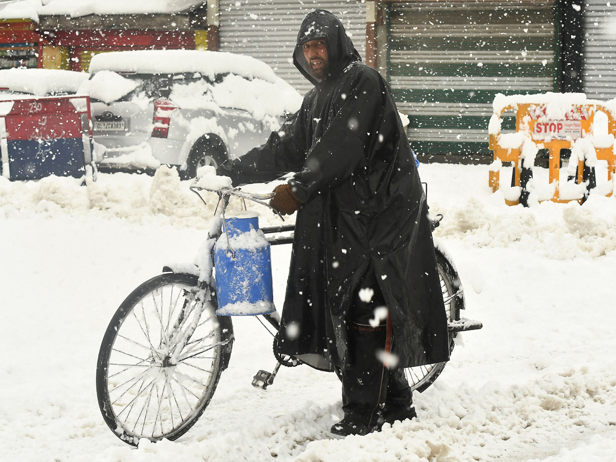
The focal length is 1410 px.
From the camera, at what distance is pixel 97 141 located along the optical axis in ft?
63.7

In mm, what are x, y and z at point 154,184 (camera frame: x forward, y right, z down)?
(16344, -1781, -544)

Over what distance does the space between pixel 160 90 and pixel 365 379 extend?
41.3 feet

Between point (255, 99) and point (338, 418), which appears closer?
point (338, 418)

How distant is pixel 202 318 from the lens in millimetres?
6648

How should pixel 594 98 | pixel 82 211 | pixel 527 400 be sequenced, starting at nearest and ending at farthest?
1. pixel 527 400
2. pixel 82 211
3. pixel 594 98

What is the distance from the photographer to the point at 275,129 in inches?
829

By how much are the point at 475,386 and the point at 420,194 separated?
6.04ft

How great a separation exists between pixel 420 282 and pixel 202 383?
121 centimetres

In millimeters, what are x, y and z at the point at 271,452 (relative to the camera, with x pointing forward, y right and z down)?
(6125, -157, 962)

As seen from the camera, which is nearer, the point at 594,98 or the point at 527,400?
the point at 527,400

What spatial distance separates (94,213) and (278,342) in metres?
9.98

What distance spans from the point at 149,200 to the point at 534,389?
9.60 metres

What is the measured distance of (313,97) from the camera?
6.75 m

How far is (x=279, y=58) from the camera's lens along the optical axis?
34500mm

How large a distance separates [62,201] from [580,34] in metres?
17.5

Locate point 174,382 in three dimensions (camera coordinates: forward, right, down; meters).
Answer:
(6.74, -0.64, 0.72)

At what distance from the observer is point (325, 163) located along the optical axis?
5.86m

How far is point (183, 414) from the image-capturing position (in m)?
7.09

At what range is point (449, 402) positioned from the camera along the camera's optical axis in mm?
7066

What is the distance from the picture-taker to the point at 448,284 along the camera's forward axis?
778 centimetres

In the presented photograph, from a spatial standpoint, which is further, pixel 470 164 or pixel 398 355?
pixel 470 164

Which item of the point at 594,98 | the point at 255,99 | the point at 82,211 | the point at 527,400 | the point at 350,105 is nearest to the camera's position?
the point at 350,105
